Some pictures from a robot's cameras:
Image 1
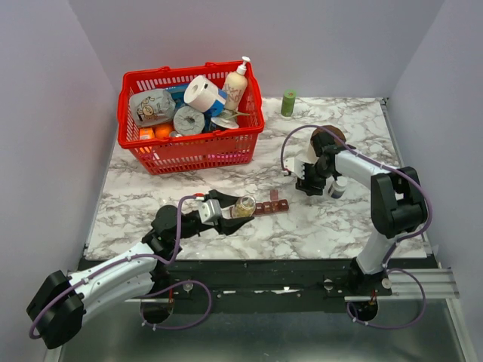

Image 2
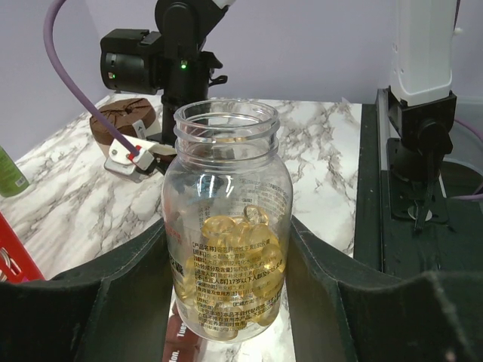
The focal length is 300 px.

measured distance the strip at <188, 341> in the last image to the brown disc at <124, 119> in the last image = 357 mm
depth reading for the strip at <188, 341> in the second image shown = 297 mm
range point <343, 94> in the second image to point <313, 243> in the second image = 698 mm
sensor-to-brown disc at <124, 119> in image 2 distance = 488 mm
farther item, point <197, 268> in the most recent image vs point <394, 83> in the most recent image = Point <394, 83> in the most recent image
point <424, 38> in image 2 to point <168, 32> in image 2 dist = 272 mm
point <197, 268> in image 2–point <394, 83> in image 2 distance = 379 mm
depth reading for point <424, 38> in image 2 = 314 mm
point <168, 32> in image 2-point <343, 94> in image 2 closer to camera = Point <168, 32> in image 2
